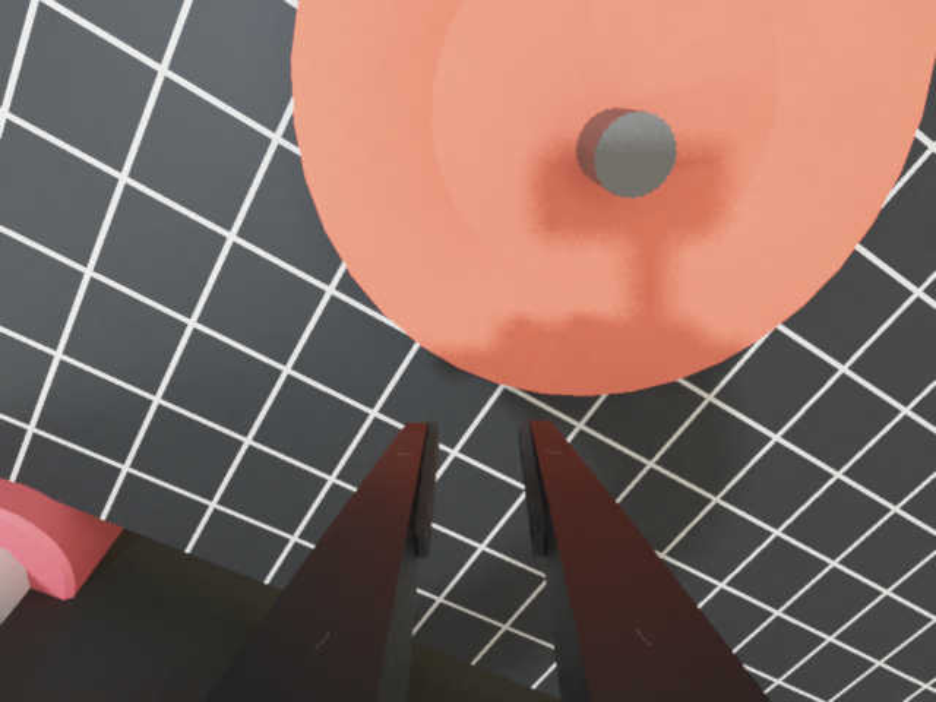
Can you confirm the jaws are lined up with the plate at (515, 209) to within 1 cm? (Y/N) N
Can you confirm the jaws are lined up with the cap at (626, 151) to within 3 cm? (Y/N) N
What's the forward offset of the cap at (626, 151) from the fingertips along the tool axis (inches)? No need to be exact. 4 in
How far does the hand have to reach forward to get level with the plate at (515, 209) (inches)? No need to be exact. 6 in
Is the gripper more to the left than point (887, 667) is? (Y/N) Y
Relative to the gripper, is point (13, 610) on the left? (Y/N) Y
